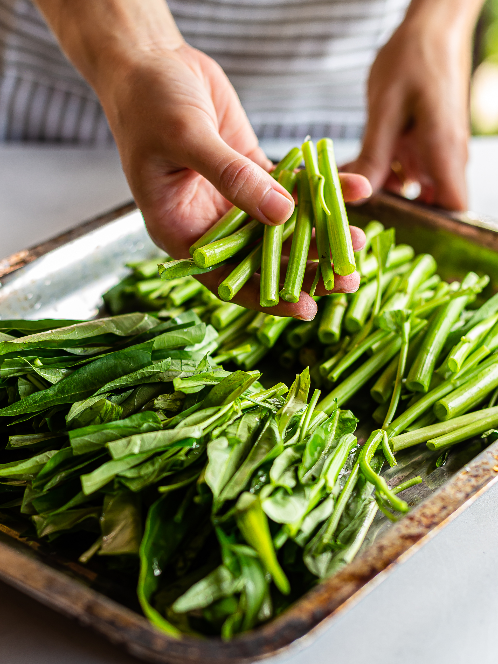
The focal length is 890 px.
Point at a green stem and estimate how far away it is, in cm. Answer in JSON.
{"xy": [319, 212], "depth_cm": 48.8}
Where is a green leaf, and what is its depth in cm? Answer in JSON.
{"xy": [162, 552], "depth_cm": 38.4}
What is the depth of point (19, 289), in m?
0.55
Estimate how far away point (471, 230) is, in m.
0.62
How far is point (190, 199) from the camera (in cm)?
52.0
